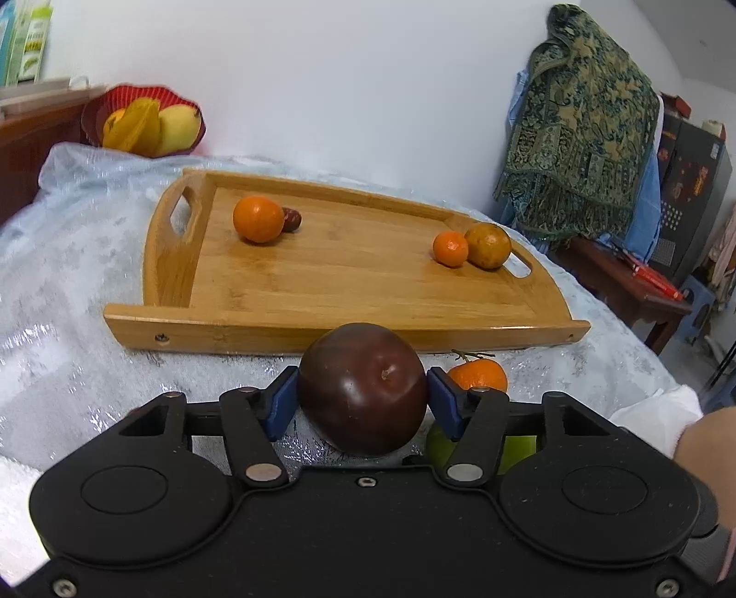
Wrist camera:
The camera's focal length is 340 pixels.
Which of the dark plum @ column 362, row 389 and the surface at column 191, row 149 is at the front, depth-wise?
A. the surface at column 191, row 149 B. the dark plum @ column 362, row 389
B
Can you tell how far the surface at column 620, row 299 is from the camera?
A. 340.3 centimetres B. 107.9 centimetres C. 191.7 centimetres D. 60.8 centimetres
D
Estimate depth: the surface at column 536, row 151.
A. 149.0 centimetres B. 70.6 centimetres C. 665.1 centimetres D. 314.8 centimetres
B
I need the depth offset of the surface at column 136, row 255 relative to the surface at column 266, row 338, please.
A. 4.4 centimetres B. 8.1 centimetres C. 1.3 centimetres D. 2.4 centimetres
A
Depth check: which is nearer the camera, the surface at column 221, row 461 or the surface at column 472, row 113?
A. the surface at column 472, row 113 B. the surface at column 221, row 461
B
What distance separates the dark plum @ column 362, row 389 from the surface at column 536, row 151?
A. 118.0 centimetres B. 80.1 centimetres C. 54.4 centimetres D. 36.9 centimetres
B
